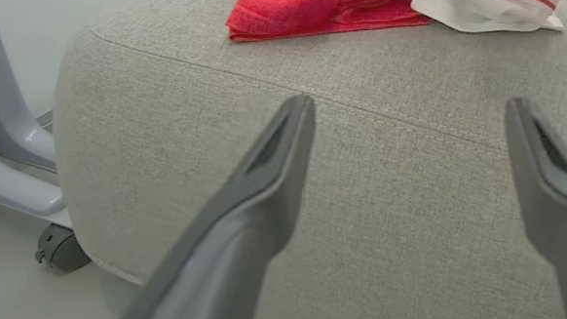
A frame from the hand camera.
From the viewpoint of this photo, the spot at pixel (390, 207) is 296 millimeters away.
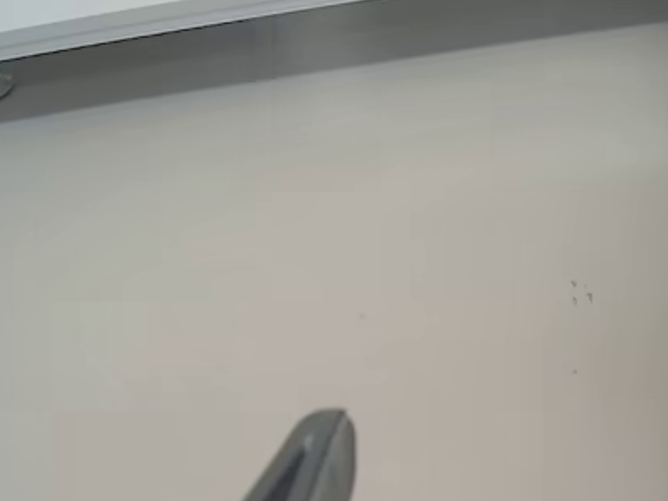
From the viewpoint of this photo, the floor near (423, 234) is 513 millimeters away.
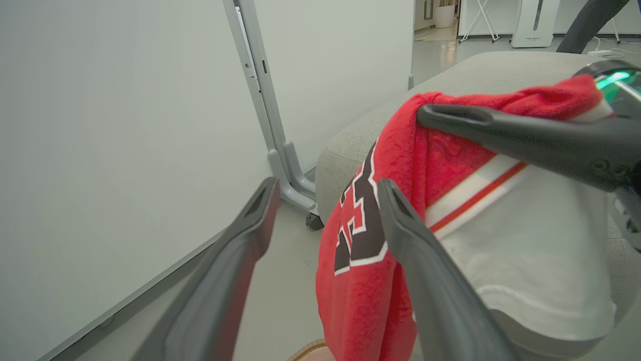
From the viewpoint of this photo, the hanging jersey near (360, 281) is 138 millimeters away.
